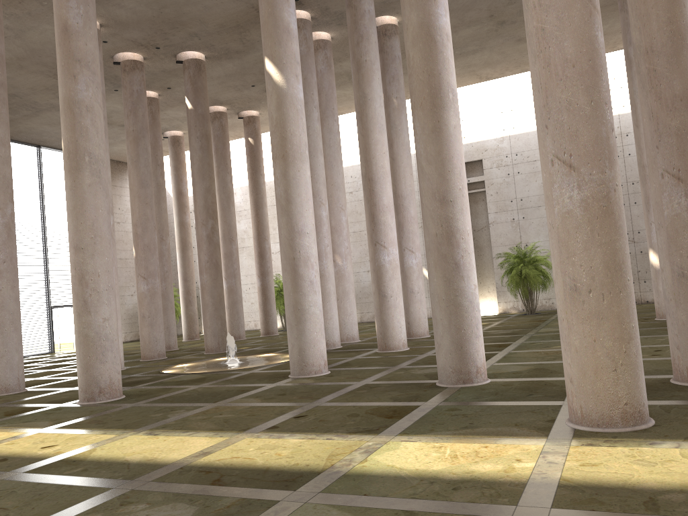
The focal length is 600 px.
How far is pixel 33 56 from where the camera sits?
789 inches

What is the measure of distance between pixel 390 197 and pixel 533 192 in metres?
13.6

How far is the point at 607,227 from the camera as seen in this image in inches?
243

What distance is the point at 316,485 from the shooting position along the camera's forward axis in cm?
521

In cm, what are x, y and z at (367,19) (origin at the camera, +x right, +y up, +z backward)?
(63, 647, -1615)

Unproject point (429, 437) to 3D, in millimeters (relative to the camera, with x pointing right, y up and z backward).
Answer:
(933, -1957, -6487)

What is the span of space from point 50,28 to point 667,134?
17.6m

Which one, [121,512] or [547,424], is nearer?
[121,512]

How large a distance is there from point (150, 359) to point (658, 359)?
50.3 feet

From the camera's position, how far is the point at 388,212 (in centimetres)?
1587

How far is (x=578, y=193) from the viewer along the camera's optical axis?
625cm

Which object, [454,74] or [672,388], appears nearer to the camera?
[672,388]

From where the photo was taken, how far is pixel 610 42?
2350 centimetres

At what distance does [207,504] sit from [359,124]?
41.3 feet

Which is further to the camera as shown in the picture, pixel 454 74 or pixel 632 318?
pixel 454 74

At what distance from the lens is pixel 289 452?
21.0 feet

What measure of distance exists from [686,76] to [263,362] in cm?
1168

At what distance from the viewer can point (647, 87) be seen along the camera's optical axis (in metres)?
8.28

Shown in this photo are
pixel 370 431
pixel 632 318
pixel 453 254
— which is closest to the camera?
pixel 632 318

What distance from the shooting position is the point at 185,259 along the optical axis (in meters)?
29.6

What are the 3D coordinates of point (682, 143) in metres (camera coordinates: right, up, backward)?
(4.53, 1.53, -7.98)

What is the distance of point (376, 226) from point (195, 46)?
9.84 meters

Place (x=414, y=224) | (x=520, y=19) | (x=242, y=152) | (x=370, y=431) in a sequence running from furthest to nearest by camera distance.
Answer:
(x=242, y=152)
(x=520, y=19)
(x=414, y=224)
(x=370, y=431)
